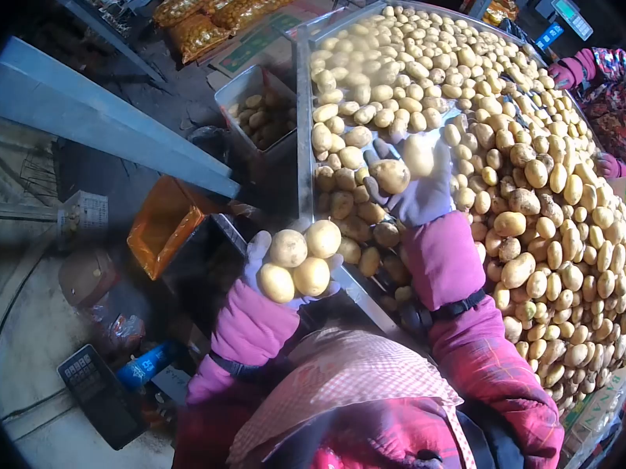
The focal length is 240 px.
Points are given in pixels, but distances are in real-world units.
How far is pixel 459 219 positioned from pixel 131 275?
2180mm

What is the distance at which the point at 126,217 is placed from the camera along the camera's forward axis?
1.824 m

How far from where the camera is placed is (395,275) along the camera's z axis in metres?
0.410

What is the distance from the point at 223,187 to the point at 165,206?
359 mm

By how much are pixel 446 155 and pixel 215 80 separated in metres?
1.820

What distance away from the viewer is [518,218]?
11.95 inches

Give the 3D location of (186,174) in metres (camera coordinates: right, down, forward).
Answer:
(-0.235, -0.112, 0.395)

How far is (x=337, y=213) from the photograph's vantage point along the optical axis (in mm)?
417

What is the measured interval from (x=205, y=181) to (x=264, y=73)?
516 millimetres

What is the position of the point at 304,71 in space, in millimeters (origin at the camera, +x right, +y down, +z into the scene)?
(-21, -355, 436)

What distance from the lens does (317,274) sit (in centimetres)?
27.9

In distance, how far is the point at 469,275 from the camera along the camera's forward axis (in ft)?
0.867

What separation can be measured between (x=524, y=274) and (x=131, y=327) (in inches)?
94.83

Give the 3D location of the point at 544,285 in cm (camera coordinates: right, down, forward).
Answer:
(40.8, 8.8, 26.7)

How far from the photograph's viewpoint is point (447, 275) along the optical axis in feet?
0.893

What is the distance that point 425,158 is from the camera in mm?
275

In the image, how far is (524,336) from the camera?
0.302 meters

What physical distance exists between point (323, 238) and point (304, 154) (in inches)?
7.86
